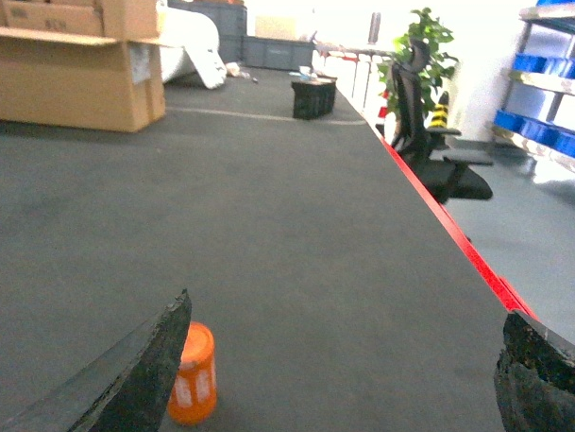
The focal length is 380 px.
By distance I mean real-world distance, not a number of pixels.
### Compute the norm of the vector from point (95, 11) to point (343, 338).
Taking depth into account, point (95, 11) and point (343, 338) are 104.3 centimeters apart.

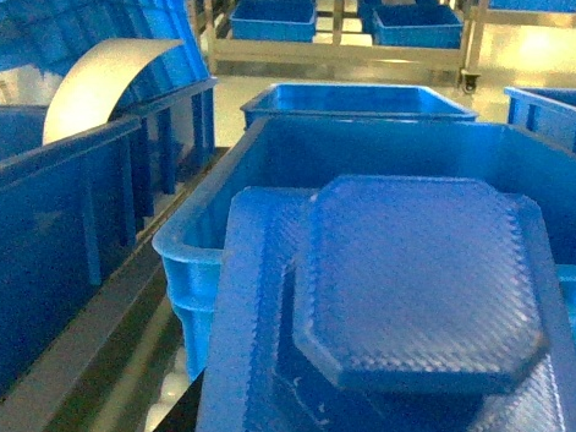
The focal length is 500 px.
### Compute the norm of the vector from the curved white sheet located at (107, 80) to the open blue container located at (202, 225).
Taking depth into account, the curved white sheet located at (107, 80) and the open blue container located at (202, 225) are 33.5 centimeters apart.

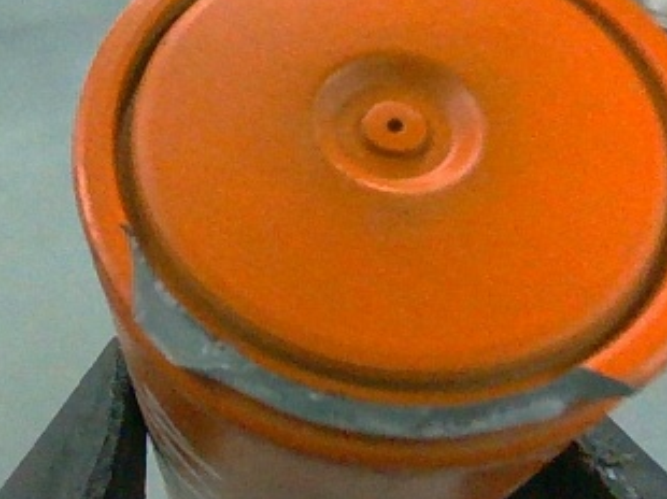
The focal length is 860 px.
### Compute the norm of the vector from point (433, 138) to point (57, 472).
Taking depth into account, point (433, 138) and point (57, 472) are 4.1 centimeters apart.

